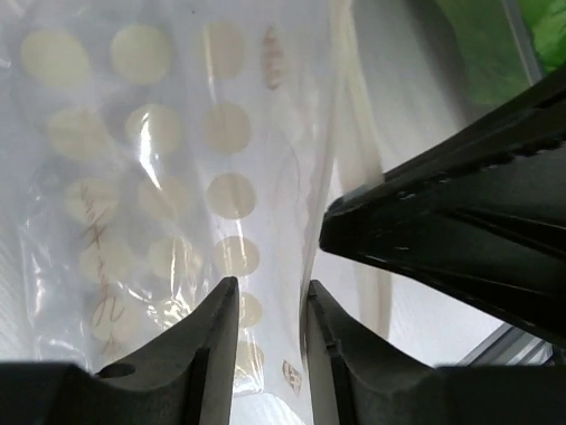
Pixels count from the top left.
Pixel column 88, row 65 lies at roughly 7.6 inches from the camera.
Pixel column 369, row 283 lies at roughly 11.6 inches from the camera.
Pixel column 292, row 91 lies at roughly 9.5 inches from the camera.
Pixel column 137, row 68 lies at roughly 8.0 inches from the camera.
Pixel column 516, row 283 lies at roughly 4.5 inches from the camera.
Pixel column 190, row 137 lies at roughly 8.6 inches from the camera.
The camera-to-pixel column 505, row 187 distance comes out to 4.1 inches.
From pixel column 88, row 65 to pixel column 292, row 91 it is 4.0 inches.
